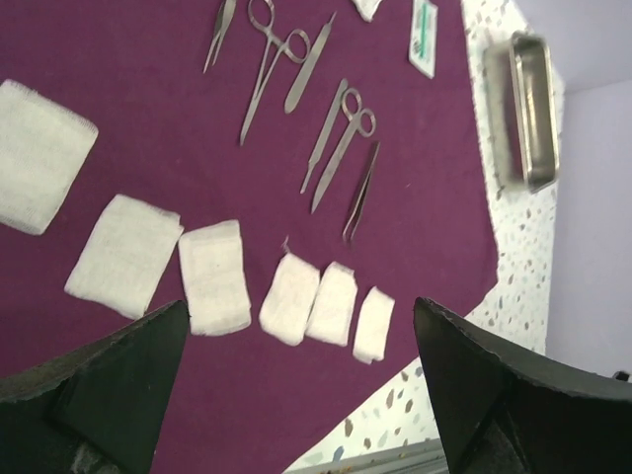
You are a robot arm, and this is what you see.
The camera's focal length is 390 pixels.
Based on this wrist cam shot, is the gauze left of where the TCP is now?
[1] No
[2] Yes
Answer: [2]
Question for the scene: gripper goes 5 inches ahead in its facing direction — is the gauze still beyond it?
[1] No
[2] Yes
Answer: [1]
